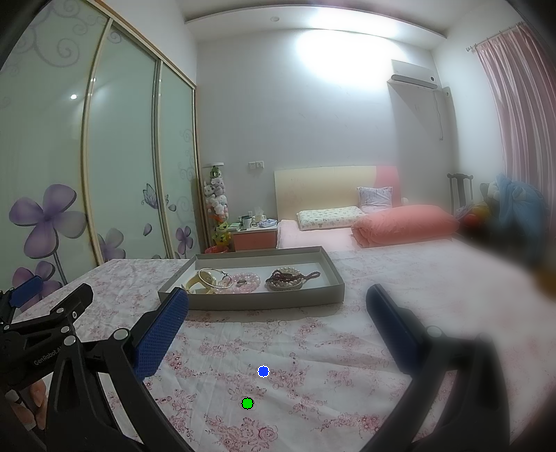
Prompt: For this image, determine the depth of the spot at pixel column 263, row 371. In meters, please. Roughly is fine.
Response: about 0.2 metres

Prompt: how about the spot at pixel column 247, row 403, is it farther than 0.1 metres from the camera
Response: yes

